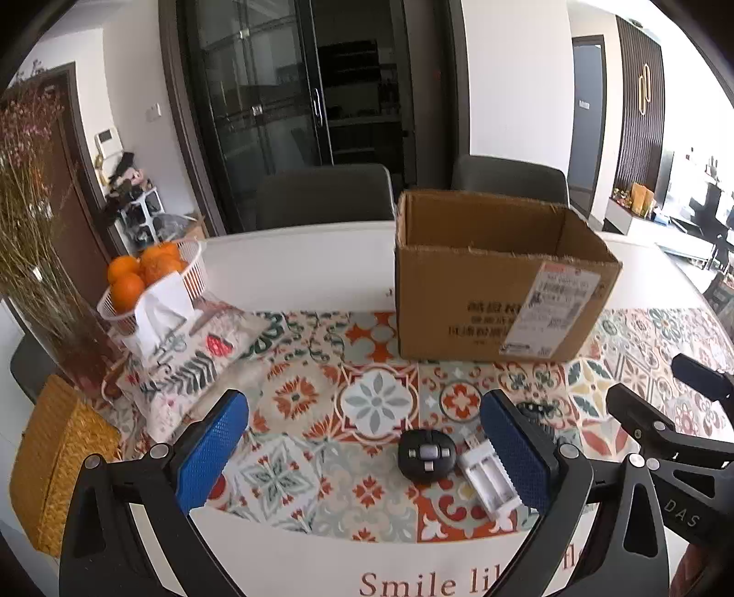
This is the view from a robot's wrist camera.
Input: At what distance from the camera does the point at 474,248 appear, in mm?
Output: approximately 363 millimeters
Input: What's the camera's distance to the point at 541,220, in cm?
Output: approximately 31.2 centimeters
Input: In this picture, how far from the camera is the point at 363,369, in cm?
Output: approximately 33.0 centimeters
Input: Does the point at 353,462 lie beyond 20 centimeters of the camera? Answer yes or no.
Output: yes
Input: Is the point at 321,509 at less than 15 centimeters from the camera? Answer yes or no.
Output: no
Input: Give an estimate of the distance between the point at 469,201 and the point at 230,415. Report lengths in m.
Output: approximately 0.345 meters
